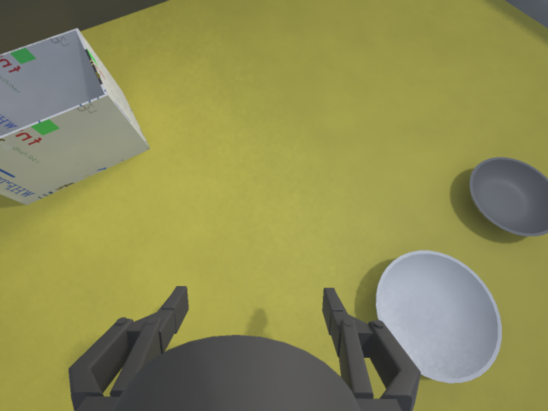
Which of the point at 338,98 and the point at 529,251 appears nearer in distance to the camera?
the point at 529,251

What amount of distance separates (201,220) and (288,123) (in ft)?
0.54

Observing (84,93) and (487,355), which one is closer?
(487,355)

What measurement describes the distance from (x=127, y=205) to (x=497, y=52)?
21.73 inches

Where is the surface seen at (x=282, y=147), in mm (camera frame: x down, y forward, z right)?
(-72, 313, 10)

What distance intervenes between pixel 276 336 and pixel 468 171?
0.943 feet

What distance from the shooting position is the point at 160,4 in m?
0.42

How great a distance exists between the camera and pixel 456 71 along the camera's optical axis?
14.16 inches

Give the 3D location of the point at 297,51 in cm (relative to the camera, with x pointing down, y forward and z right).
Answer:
(-22.9, 37.7, 3.5)

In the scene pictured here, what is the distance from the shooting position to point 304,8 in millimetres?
414

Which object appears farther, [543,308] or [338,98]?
[338,98]

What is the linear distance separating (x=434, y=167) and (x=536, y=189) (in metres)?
0.10

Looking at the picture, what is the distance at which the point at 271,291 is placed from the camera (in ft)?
0.82

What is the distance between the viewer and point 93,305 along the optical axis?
0.806 ft

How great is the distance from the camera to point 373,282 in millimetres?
252

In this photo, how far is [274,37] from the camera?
38.9 centimetres

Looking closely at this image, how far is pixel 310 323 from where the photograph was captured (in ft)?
0.78

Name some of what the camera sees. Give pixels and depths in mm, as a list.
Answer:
- bin (67, 134): 244 mm
- bowl (440, 315): 237 mm
